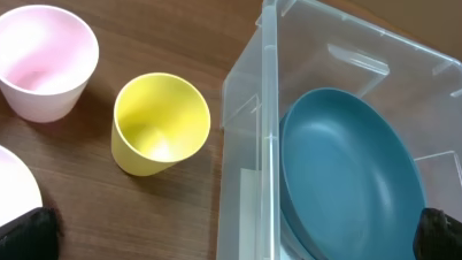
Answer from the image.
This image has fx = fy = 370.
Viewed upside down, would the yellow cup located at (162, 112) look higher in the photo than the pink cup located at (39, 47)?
yes
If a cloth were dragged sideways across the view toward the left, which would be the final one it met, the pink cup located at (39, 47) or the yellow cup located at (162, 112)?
the pink cup
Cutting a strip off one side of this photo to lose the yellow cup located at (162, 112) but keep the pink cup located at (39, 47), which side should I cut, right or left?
right
